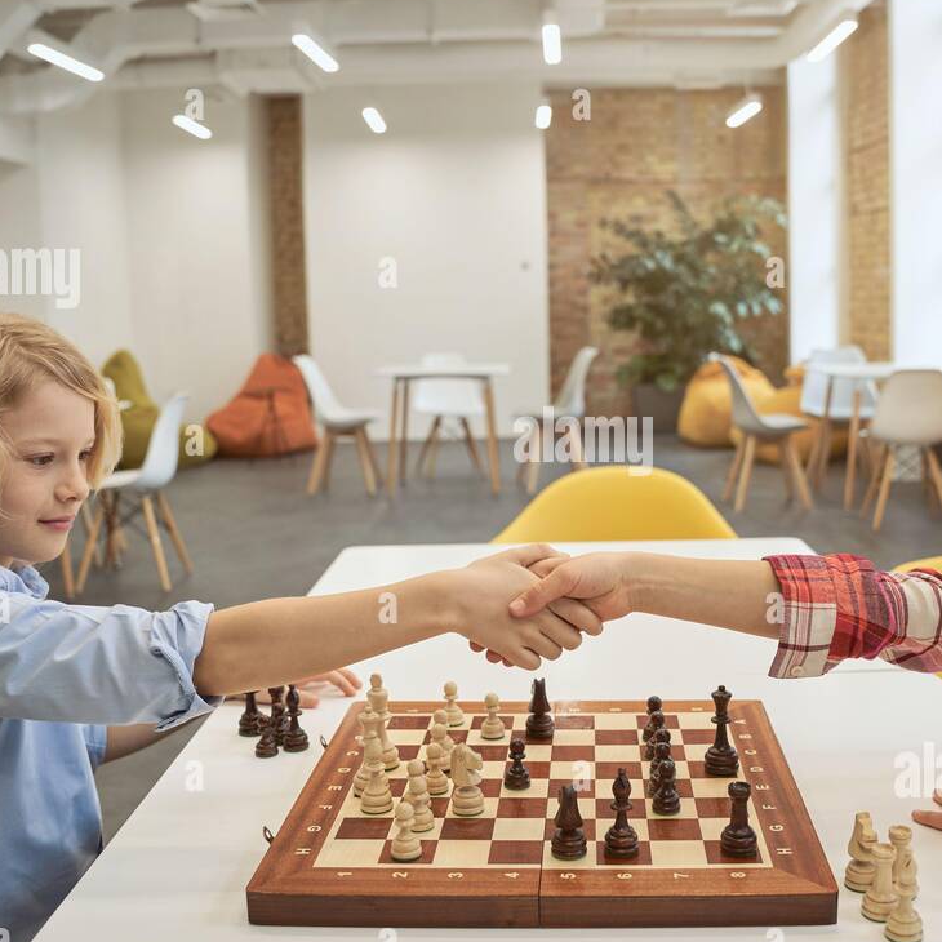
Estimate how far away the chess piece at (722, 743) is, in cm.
139.5
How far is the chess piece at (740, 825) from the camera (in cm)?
119.5
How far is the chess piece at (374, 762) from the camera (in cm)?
128.4
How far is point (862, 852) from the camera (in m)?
1.19
